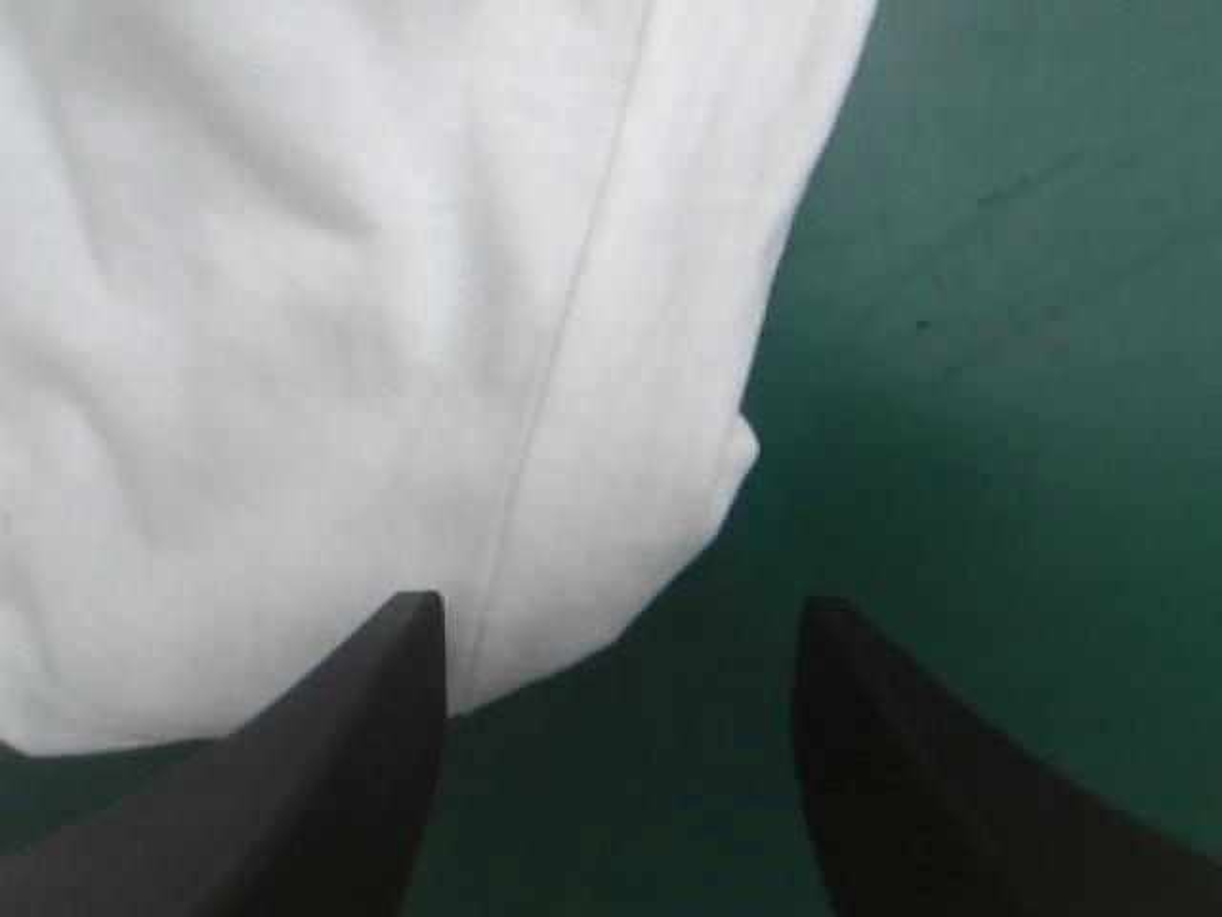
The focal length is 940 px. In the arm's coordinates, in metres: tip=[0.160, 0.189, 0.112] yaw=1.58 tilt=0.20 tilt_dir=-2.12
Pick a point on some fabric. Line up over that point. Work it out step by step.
Fabric: at (384, 291)
Spot straight below the gripper: (640, 595)
Gap right in the picture ~ -0.039 m
Gap up in the picture ~ 0.043 m
Picture right, in the arm's axes = (cos(yaw), sin(yaw)) = (cos(1.58), sin(1.58)) = (-0.009, 1.000)
Picture up, in the arm's axes = (-sin(yaw), cos(yaw)) = (-1.000, -0.009)
Move = gap right * picture right + gap up * picture up = -0.039 * (-0.009, 1.000) + 0.043 * (-1.000, -0.009) = (-0.043, -0.039) m
Target = tip + move = (0.160, 0.189) + (-0.043, -0.039) = (0.117, 0.150) m
Distance to move = sqrt((-0.043)**2 + (-0.039)**2) = 0.058 m
Lined up to begin with (within 0.02 m)? 0.058 >= 0.02, so no
